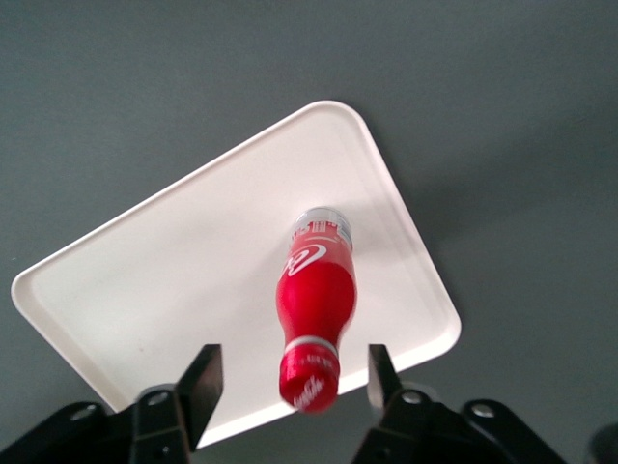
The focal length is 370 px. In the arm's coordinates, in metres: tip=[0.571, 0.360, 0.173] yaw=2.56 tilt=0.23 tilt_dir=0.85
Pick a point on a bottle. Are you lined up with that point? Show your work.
Bottle: pixel (316, 287)
Spot straight below the gripper: (290, 360)
Gap right in the picture ≈ 0.009 m
Gap up in the picture ≈ 0.013 m
Picture right, in the arm's axes = (cos(yaw), sin(yaw)) = (cos(2.56), sin(2.56)) = (-0.836, 0.549)
Picture up, in the arm's axes = (-sin(yaw), cos(yaw)) = (-0.549, -0.836)
Move = gap right * picture right + gap up * picture up = 0.009 * (-0.836, 0.549) + 0.013 * (-0.549, -0.836) = (-0.015, -0.006) m
Goal = tip + move = (0.571, 0.360) + (-0.015, -0.006) = (0.556, 0.354) m
Distance to move = sqrt((-0.015)^2 + (-0.006)^2) = 0.016 m
Lined up (within 0.02 m)? 0.016 < 0.02, so yes
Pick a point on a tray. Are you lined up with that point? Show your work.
Tray: pixel (177, 275)
Spot straight below the gripper: (290, 360)
Gap right in the picture ≈ -0.121 m
Gap up in the picture ≈ -0.049 m, after correcting for the viewing angle (in raw pixels, the point is above the landing spot)
Picture right, in the arm's axes = (cos(yaw), sin(yaw)) = (cos(2.56), sin(2.56)) = (-0.836, 0.549)
Picture up, in the arm's axes = (-sin(yaw), cos(yaw)) = (-0.549, -0.836)
Move = gap right * picture right + gap up * picture up = -0.121 * (-0.836, 0.549) + (-0.049) * (-0.549, -0.836) = (0.128, -0.025) m
Goal = tip + move = (0.571, 0.360) + (0.128, -0.025) = (0.699, 0.335) m
Distance to move = sqrt(0.128^2 + (-0.025)^2) = 0.130 m
Lined up (within 0.02 m)? 0.130 >= 0.02, so no
